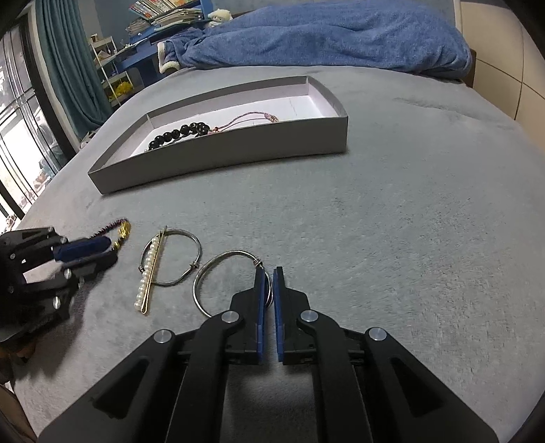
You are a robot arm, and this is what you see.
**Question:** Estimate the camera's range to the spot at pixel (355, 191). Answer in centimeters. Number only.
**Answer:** 15.2

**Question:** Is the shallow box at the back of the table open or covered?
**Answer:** Open

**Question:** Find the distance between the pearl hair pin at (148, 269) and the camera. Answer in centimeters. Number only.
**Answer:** 12.3

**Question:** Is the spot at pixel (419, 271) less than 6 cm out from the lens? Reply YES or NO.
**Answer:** NO

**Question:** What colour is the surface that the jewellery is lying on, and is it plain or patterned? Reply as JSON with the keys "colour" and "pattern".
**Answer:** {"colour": "grey", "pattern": "plain"}

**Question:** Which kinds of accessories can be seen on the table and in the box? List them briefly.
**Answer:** Beaded bracelet, thin cord bracelet, metal hoops, pearl hair pin

